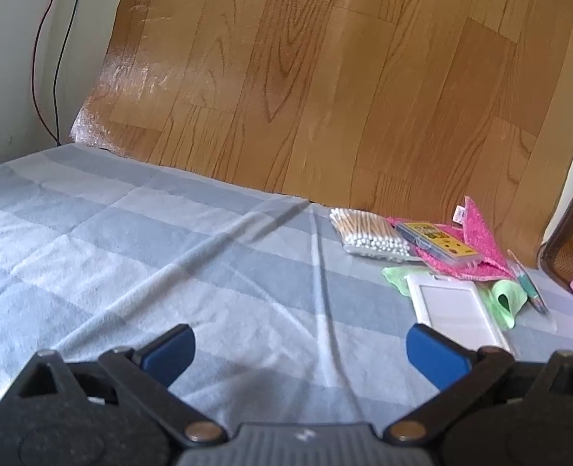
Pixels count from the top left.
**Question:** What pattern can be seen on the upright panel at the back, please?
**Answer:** A brown wood grain

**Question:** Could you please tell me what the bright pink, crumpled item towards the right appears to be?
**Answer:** It appears to be a piece of pink cloth.

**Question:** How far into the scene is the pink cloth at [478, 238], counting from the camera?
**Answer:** 394 mm

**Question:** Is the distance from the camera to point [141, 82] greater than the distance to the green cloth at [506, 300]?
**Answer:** yes

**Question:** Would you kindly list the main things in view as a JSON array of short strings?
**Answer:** ["wood-grain panel", "striped fabric covering", "clear and white packet", "pink cloth", "green cloth", "flat white rectangular object", "orange-brown rectangular object", "black gripper with blue pads", "thin cables"]

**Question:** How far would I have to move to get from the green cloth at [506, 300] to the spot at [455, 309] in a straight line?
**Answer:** 72 mm

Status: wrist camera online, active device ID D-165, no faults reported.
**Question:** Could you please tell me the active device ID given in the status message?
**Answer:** D-165

